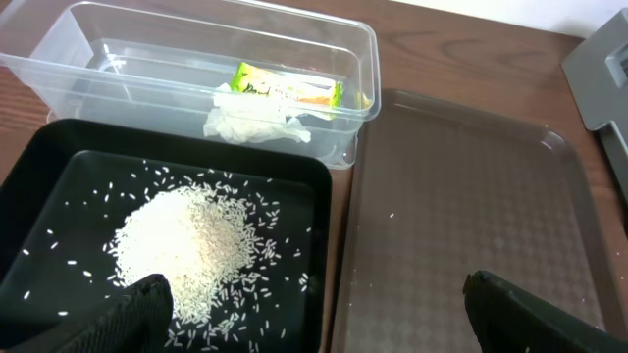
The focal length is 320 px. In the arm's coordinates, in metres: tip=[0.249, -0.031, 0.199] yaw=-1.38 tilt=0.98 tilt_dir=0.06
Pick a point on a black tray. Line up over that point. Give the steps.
Black tray: at (83, 155)
Going straight down, the gripper lands at: (268, 332)
Gap right in the image ≈ -0.198 m
Gap up in the image ≈ 0.158 m
Image right, in the arm's axes = (cos(yaw), sin(yaw)) = (cos(-1.38), sin(-1.38)) = (0.190, -0.982)
Image up, in the arm's axes = (-sin(yaw), cos(yaw)) = (0.982, 0.190)
Move = gap right × image right + gap up × image up = -0.198 × (0.190, -0.982) + 0.158 × (0.982, 0.190) = (0.118, 0.224) m
Target = tip + move = (0.249, -0.031) + (0.118, 0.224) = (0.367, 0.193) m
Length of the move = √(0.118² + 0.224²) = 0.253 m
Lined up before the move (within 0.02 m)? 0.253 ≥ 0.02, so no
